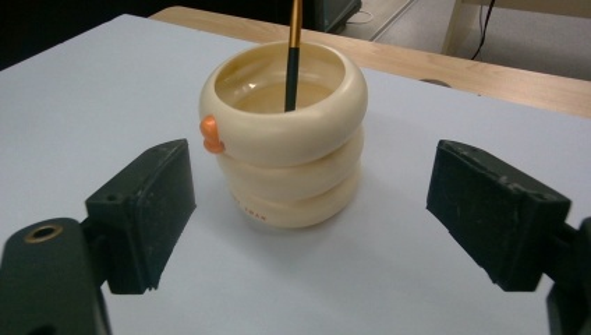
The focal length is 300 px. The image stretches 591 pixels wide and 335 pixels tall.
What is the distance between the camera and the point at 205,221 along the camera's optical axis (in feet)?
0.751

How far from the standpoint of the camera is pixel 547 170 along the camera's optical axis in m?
0.233

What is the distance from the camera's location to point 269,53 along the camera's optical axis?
21.0cm

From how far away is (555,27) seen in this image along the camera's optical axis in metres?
1.649

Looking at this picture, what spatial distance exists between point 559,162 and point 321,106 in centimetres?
21.3

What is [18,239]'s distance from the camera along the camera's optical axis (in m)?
0.061

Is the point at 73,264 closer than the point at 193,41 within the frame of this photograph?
Yes

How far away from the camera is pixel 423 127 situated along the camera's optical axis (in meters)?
0.277

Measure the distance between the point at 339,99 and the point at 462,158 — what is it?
0.085 m

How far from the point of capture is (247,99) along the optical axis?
0.723ft

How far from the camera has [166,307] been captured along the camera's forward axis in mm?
189

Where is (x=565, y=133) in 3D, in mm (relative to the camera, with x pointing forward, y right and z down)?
(258, 232, -29)

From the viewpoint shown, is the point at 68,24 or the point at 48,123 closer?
the point at 48,123

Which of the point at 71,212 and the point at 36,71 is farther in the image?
the point at 36,71

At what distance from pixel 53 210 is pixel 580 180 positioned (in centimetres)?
41.8

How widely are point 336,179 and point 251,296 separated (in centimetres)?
9.0

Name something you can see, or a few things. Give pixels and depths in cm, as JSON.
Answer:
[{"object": "stick", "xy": [293, 57], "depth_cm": 18.6}, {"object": "holder", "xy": [285, 133], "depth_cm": 15.4}]

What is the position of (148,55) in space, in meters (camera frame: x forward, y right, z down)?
(0.430, -0.209, -0.160)
